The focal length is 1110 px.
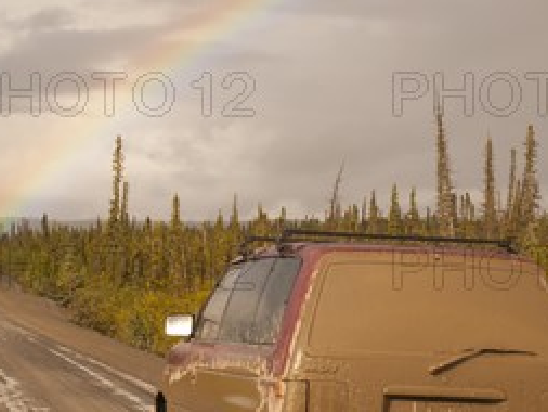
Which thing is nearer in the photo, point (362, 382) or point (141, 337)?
point (362, 382)

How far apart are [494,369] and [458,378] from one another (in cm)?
23

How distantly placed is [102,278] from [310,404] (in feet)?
199

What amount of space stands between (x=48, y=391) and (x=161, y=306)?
18.7 m

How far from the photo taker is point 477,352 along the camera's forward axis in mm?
6695

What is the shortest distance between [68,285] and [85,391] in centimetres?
5461

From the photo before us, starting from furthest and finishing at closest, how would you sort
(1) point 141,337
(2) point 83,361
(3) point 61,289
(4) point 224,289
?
(3) point 61,289 > (1) point 141,337 > (2) point 83,361 > (4) point 224,289

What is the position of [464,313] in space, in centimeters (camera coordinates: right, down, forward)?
(113, 64, 681)

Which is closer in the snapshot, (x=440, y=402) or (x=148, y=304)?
(x=440, y=402)

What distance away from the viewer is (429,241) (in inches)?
304

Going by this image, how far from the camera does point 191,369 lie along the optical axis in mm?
8759

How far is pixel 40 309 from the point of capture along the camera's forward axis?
6393 centimetres

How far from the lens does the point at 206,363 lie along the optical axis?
8.29 m

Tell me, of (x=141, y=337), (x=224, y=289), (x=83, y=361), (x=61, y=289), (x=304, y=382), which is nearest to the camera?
(x=304, y=382)

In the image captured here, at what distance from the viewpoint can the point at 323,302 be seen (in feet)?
21.9

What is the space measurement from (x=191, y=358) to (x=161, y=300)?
31.4 meters

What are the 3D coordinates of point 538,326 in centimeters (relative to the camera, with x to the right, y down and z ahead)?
(158, 72, 690)

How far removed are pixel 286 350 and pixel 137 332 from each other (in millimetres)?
31485

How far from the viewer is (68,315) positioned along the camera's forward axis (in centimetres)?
5945

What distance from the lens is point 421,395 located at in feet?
21.6

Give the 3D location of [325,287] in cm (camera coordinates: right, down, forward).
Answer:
(30, 48, 671)

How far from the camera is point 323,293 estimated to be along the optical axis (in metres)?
6.69

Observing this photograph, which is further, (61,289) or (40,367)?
(61,289)
